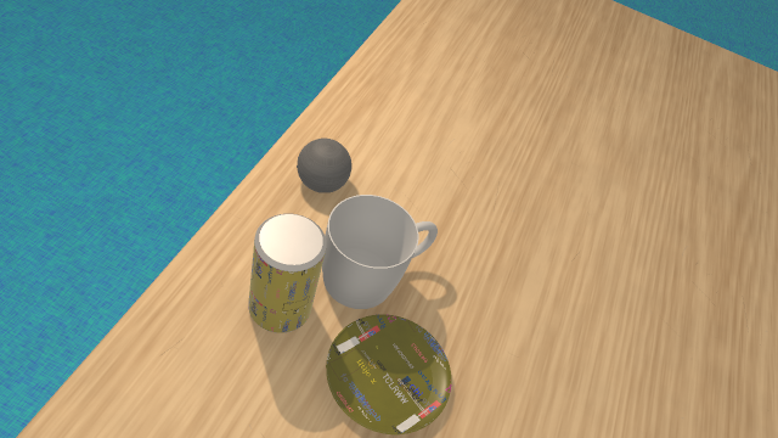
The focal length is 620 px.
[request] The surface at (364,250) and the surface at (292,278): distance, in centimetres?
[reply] About 17.7 cm
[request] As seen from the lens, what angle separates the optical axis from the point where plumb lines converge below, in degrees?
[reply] About 41°
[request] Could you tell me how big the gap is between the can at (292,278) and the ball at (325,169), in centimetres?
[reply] About 12.0 cm
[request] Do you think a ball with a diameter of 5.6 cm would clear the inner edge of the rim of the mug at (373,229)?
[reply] Yes
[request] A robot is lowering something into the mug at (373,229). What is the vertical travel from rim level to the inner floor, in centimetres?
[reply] About 8.7 cm
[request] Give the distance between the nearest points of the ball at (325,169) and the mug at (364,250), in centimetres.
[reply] About 6.6 cm
